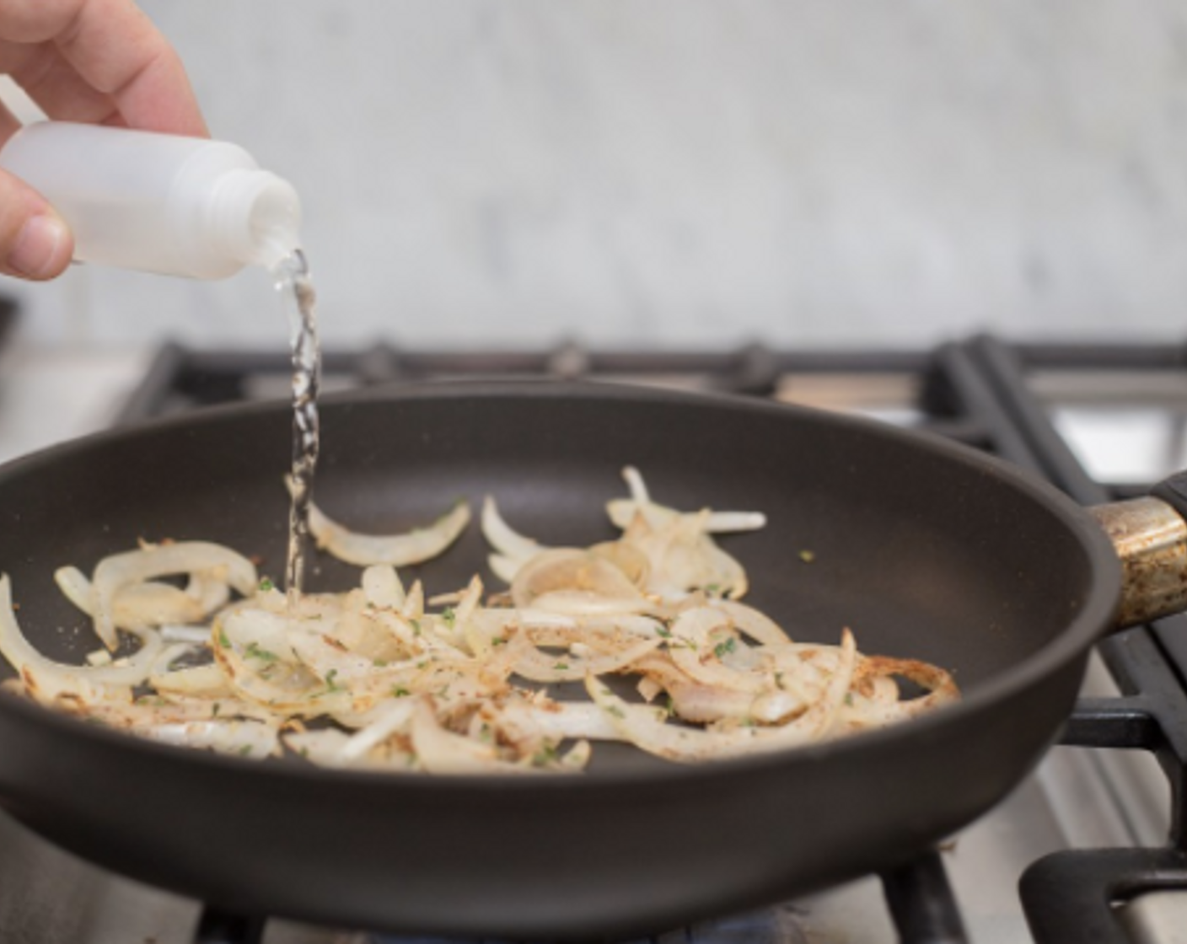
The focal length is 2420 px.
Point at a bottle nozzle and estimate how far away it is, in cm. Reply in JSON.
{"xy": [255, 217], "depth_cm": 50.9}
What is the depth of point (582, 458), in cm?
60.7
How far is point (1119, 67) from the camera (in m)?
0.738
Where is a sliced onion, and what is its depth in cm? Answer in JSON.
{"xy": [159, 568], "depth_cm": 56.4}
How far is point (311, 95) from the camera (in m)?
0.732
